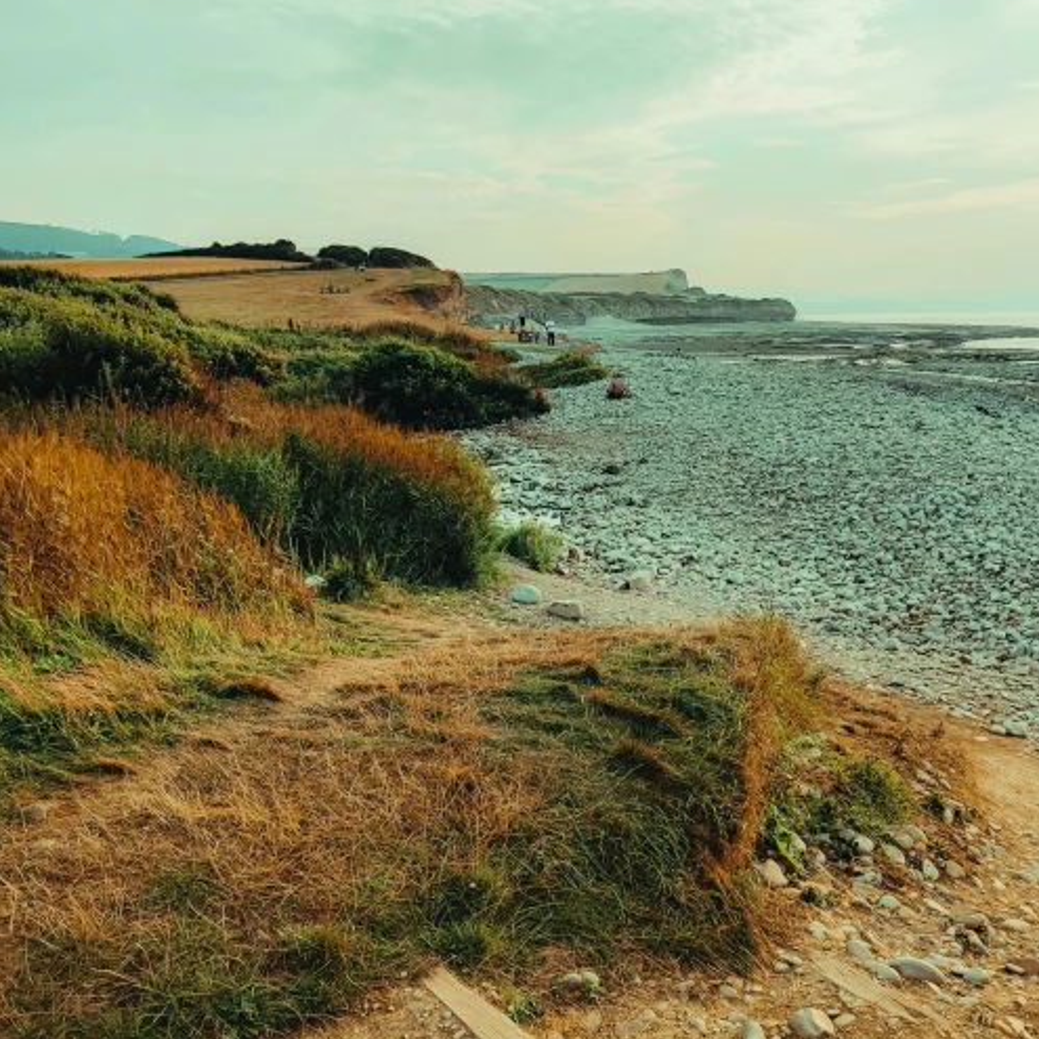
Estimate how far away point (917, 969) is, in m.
4.086
